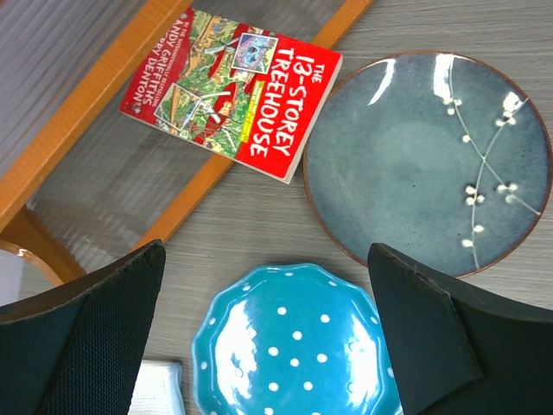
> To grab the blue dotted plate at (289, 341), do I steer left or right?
Going by the photo, right.
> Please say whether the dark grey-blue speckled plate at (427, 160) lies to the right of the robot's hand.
Yes
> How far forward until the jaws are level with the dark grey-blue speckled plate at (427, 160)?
15.8 cm from the fingertips.
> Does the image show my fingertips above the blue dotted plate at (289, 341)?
Yes.
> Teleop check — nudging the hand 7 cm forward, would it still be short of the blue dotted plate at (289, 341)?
No
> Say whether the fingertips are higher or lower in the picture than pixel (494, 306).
In the picture, the fingertips appear higher than pixel (494, 306).
